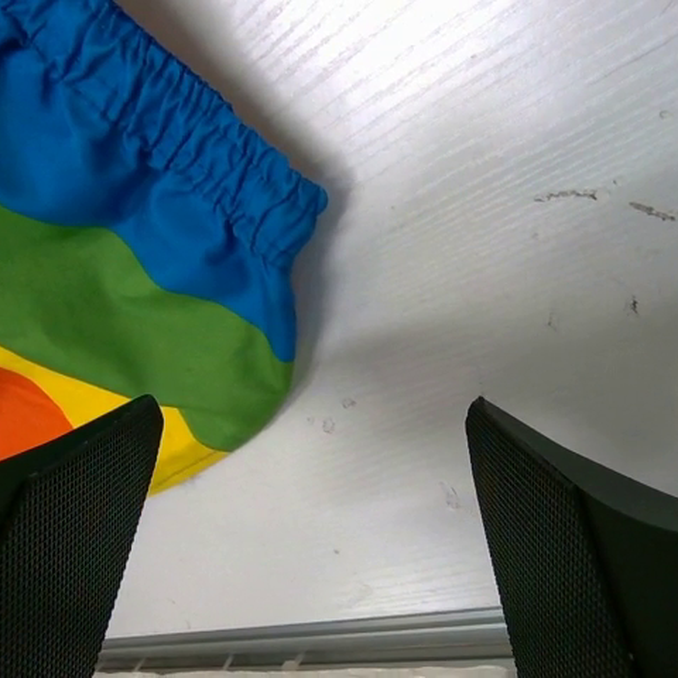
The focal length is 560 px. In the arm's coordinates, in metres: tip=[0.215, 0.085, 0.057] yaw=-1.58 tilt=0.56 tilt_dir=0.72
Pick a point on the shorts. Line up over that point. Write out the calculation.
Shorts: pixel (95, 236)
Where the gripper would land: (372, 336)
Gap right in the picture ≈ -0.083 m
Gap up in the picture ≈ 0.033 m
Picture right, in the arm's axes = (cos(yaw), sin(yaw)) = (cos(-1.58), sin(-1.58)) = (-0.009, -1.000)
Picture up, in the arm's axes = (-sin(yaw), cos(yaw)) = (1.000, -0.009)
Move = gap right × picture right + gap up × picture up = -0.083 × (-0.009, -1.000) + 0.033 × (1.000, -0.009) = (0.034, 0.083) m
Target = tip + move = (0.215, 0.085) + (0.034, 0.083) = (0.249, 0.168) m
Length of the move = √(0.034² + 0.083²) = 0.090 m
Lined up already (within 0.02 m)? 0.090 ≥ 0.02, so no
